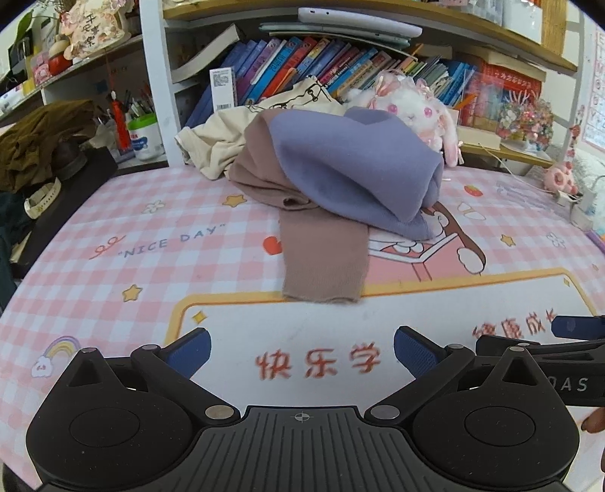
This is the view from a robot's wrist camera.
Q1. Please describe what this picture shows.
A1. The picture shows a black robotic gripper in front of a desk with a pink checked covering, on which pieces of cloth lie before a shelf of books and a plush toy.

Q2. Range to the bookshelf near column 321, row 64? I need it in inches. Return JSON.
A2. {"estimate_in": 18.3}

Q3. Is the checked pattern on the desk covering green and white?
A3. No, the checked pattern on the desk covering is pink and white.

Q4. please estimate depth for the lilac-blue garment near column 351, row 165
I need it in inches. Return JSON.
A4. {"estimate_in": 11.2}

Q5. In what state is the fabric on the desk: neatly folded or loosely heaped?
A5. The fabric is loosely heaped on the desk.

